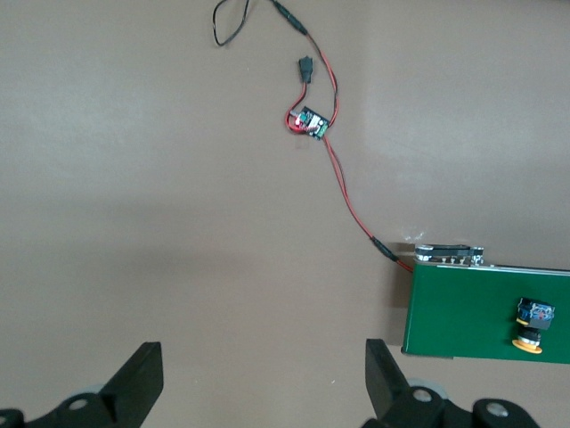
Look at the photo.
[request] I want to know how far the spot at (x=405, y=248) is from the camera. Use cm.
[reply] 59.6 cm
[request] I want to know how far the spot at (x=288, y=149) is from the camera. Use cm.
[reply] 56.8 cm
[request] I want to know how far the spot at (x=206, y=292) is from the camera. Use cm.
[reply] 60.4 cm
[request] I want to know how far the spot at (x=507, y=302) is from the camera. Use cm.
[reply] 54.0 cm
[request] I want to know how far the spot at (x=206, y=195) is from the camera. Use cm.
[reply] 57.8 cm
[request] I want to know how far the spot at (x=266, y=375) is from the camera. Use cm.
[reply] 63.0 cm
